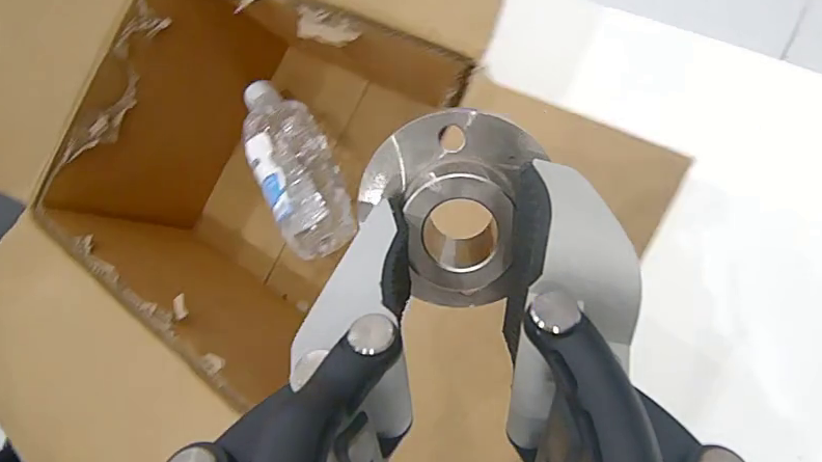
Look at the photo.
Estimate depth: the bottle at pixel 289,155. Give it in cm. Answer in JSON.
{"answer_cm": 44.1}

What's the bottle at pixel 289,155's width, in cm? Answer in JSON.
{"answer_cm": 6.7}

